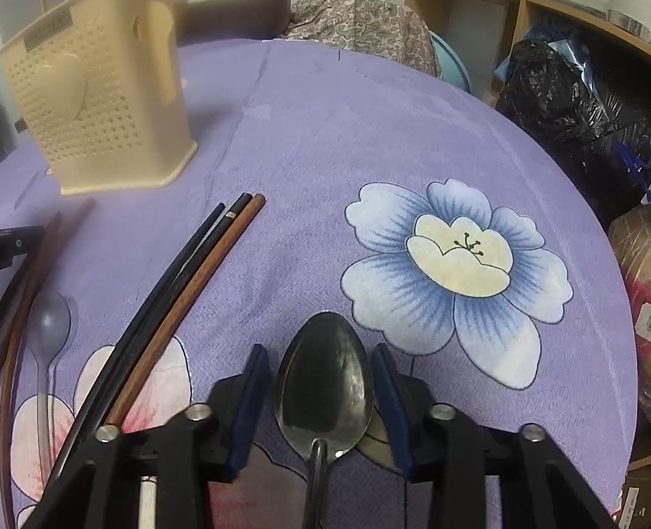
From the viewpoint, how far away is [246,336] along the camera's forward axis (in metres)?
0.132

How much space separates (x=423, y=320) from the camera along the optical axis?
0.453 ft

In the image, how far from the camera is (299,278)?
0.152 meters

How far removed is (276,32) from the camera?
1.916 feet

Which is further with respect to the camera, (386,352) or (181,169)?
(181,169)

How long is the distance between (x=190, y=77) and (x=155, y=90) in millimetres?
270

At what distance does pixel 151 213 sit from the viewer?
183 millimetres

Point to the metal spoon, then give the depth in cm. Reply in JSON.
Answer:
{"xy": [325, 382], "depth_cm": 10.8}

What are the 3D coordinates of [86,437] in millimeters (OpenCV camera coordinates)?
(-104, 74, 92)

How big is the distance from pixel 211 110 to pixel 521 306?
313 mm

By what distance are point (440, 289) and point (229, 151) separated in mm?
181

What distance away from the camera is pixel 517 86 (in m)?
0.457

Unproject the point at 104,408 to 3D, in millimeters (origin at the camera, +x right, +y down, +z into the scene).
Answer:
(-95, 62, 101)

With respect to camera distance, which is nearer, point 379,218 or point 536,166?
point 379,218

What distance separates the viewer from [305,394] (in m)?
0.106

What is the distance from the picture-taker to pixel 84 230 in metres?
0.175

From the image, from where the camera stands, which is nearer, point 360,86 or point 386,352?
point 386,352

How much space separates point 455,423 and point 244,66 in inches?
18.17
